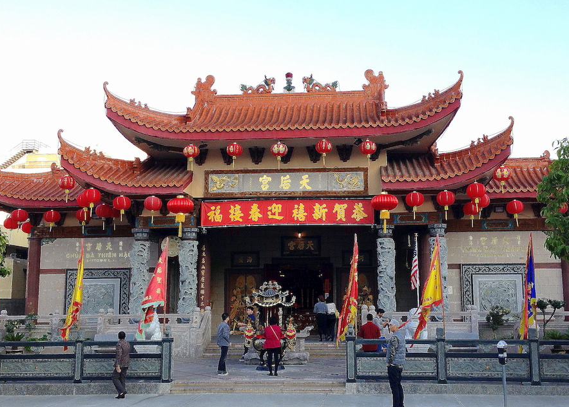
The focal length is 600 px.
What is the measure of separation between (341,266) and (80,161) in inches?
373

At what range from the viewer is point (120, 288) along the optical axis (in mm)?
19235

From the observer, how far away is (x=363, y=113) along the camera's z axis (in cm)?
1926

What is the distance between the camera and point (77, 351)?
12.4 meters

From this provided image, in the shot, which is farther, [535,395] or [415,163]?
[415,163]

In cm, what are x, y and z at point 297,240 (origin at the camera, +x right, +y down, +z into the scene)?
(46, 133, 2156)

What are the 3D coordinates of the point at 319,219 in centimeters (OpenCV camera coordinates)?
(103, 46, 1753)

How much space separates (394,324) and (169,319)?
27.8 ft

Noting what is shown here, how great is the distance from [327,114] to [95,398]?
11.2 meters

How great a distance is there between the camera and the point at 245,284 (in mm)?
21401

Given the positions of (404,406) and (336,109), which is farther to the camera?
(336,109)

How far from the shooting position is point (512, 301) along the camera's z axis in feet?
59.4

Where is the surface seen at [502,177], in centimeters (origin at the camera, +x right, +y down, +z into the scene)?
(631, -75, 1739)

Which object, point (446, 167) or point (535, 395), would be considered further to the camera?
point (446, 167)

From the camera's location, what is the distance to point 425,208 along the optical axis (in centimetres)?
1765

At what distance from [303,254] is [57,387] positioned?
35.2ft

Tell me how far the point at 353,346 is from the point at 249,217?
6.74m

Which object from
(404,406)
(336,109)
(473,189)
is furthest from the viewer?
(336,109)

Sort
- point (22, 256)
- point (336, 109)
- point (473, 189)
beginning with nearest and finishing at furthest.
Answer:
1. point (473, 189)
2. point (336, 109)
3. point (22, 256)

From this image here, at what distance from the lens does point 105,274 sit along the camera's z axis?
1937 centimetres

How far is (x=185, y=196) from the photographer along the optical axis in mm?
17274

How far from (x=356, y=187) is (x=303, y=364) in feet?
17.9

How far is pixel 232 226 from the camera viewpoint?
1779cm
